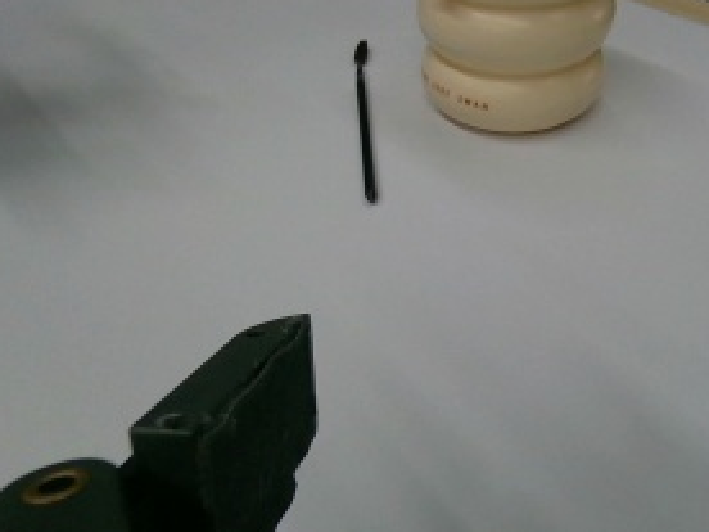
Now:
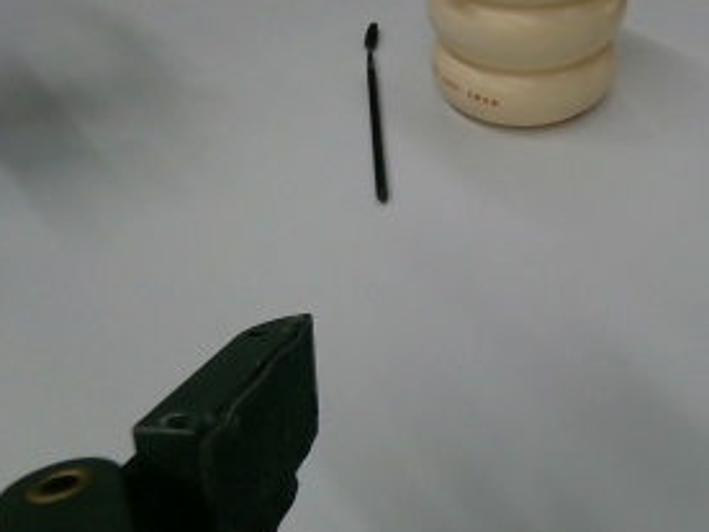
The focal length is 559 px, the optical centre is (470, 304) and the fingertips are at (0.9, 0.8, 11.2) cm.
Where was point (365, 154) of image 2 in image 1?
[354, 159]
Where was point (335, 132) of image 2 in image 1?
[323, 139]
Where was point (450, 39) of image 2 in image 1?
[441, 44]
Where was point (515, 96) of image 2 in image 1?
[505, 100]
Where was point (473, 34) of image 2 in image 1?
[464, 37]
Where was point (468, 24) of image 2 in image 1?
[458, 26]
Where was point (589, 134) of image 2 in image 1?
[580, 141]
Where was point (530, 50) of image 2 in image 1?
[520, 53]
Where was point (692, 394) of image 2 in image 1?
[689, 401]
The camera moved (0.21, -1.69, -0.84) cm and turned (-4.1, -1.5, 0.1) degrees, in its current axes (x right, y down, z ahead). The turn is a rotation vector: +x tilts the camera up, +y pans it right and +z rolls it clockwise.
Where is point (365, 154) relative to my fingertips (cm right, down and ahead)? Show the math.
Same point in image 1: (354, 159)
Lens distortion: small
Without the rotation = (354, 159) rotated by (4.1, 1.5, -0.1) degrees = (367, 116)
Shift in y = 116 − 154 = -38 px
Pixels from centre = 116 − 304 = -188 px
Depth = (focal length × move down − pixels from centre × move ahead) ÷ shift = (559 × (-1.69) − (-188) × (-0.84)) ÷ (-38) = (-944.71 − 157.92) ÷ (-38) = -1102.63 ÷ (-38) = 29.0 cm
Right of the camera = (x − centre x) × depth ÷ focal length = (365 − 470) × 29.0 ÷ 559 = -5.4 cm
Down from the camera = (y − centre y) × depth ÷ focal length = (154 − 304) × 29.0 ÷ 559 = -7.8 cm
From the fingertips = (right, down, depth) − fingertips = (-5.4, -7.8, 29.0) − (0.9, 0.8, 11.2) = (-6.3, -8.6, 17.8) cm
Is that point where the fingertips would close? no
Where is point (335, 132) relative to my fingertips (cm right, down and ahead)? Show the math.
Same point in image 1: (323, 139)
Lens distortion: small
Without the rotation = (323, 139) rotated by (4.1, 1.5, -0.1) degrees = (335, 96)
Shift in y = 96 − 132 = -36 px
Pixels from centre = 96 − 304 = -208 px
Depth = (focal length × move down − pixels from centre × move ahead) ÷ shift = (559 × (-1.69) − (-208) × (-0.84)) ÷ (-36) = (-944.71 − 174.72) ÷ (-36) = -1119.43 ÷ (-36) = 31.1 cm
Right of the camera = (x − centre x) × depth ÷ focal length = (335 − 470) × 31.1 ÷ 559 = -7.5 cm
Down from the camera = (y − centre y) × depth ÷ focal length = (132 − 304) × 31.1 ÷ 559 = -9.6 cm
From the fingertips = (right, down, depth) − fingertips = (-7.5, -9.6, 31.1) − (0.9, 0.8, 11.2) = (-8.4, -10.4, 19.9) cm
Is that point where the fingertips would close? no
